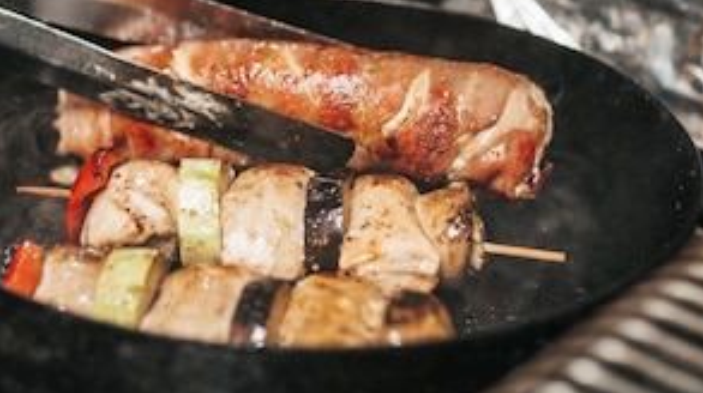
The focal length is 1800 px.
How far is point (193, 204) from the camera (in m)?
0.597
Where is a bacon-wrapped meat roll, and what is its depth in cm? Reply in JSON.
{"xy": [356, 106], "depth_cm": 63.1}
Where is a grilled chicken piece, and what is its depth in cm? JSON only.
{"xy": [197, 303], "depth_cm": 54.1}
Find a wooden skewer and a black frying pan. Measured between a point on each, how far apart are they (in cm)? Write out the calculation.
Wooden skewer: pixel (485, 248), depth ≈ 59.1 cm
Black frying pan: pixel (269, 391), depth ≈ 47.4 cm
Gap across the image ≈ 8.2 cm
Depth gap = 59.1 - 47.4 = 11.7 cm
Total distance = √(gap across the image² + depth gap²) = √(8.2² + 11.7²) = 14.3 cm
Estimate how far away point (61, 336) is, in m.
0.485
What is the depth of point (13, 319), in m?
0.491
